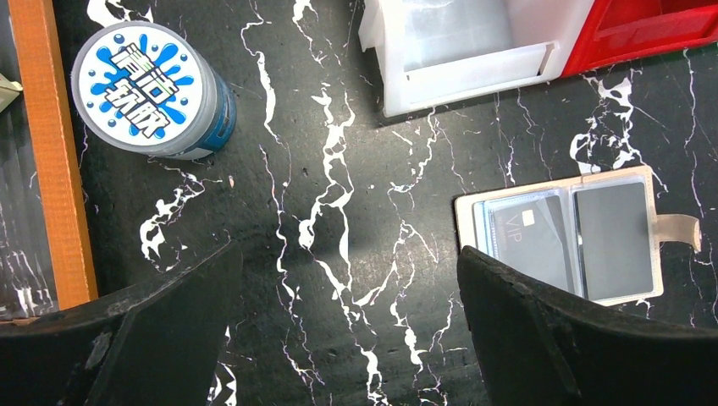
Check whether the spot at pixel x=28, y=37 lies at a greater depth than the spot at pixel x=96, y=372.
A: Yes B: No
A

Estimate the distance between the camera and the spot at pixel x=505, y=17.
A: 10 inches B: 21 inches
A

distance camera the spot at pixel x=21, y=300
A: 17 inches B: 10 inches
B

